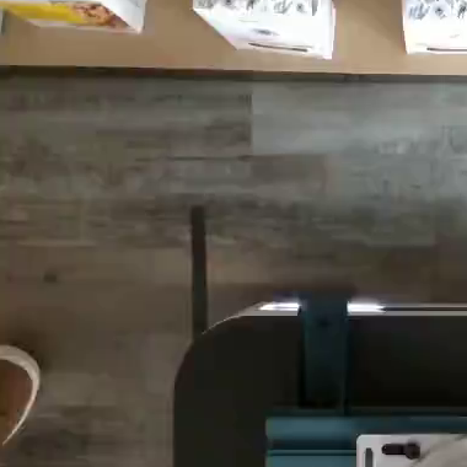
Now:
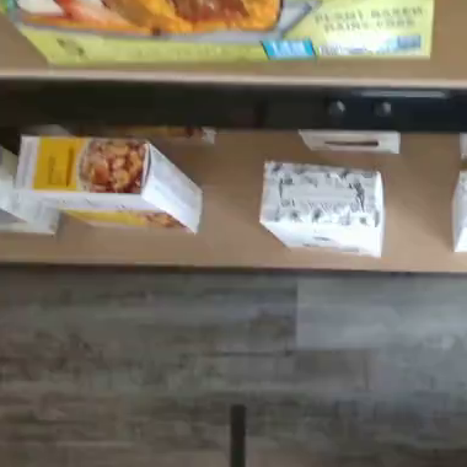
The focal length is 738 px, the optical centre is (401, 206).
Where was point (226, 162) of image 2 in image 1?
out of view
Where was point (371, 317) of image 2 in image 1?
[327, 123]
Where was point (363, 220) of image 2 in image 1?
[299, 7]
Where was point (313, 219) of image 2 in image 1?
[248, 6]
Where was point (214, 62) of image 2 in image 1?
out of view
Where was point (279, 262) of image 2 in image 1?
[229, 65]
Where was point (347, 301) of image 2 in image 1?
[302, 107]
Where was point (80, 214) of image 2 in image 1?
[19, 10]
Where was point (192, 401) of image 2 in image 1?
[152, 203]
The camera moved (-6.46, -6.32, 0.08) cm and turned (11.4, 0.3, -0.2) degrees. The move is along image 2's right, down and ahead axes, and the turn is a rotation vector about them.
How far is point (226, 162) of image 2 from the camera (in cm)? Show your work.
Same point in image 1: out of view, so can't triangulate
Depth by eye ≈ 96.8 cm
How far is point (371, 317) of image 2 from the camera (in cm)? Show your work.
Same point in image 1: (327, 123)
Lens distortion: small
Corrected for the turn = (327, 123) rotated by (-11.4, -0.3, 0.2) degrees = (323, 270)
Disparity in x = 323 - 371 = -48 px
Pixels from centre = 323 - 401 = -78 px
Depth = (focal length × move right - pixels from centre × move ahead) / disparity = (738 × (-6.46) - (-78) × 0.08) / (-48) = (-4767.48 - (-6.24)) / (-48) = -4761.24 / (-48) = 99.2 cm
